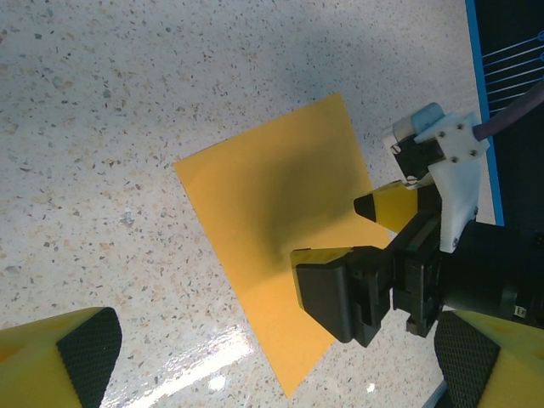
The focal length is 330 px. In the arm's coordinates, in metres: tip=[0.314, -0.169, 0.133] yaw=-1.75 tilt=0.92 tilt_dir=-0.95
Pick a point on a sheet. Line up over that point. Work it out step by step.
Sheet: at (272, 195)
Where the gripper would land: (129, 285)
Error right in the image ~ 0.105 m
Error up in the image ~ 0.062 m
Image right, in the arm's axes = (cos(yaw), sin(yaw)) = (cos(-1.75), sin(-1.75)) = (-0.178, -0.984)
Image up, in the arm's axes = (-sin(yaw), cos(yaw)) = (0.984, -0.178)
Move = error right * image right + error up * image up = 0.105 * (-0.178, -0.984) + 0.062 * (0.984, -0.178) = (0.042, -0.114) m
Target = tip + move = (0.314, -0.169) + (0.042, -0.114) = (0.356, -0.283) m
Distance to move = sqrt(0.042**2 + (-0.114)**2) = 0.121 m
Lined up already (within 0.02 m)? 0.121 >= 0.02, so no
